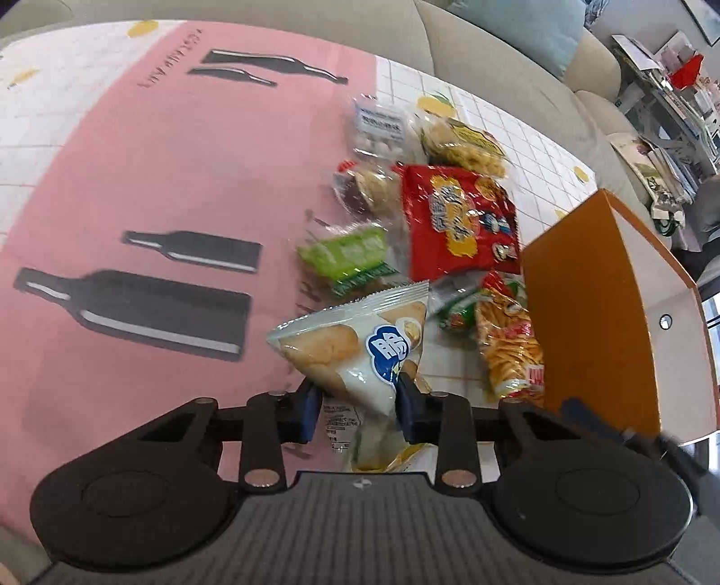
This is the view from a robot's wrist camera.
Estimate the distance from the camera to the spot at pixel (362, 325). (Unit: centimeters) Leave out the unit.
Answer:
13.6
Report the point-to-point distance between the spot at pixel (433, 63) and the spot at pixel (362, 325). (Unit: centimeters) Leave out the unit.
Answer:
58.5
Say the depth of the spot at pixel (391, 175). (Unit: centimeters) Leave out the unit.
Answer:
24.9
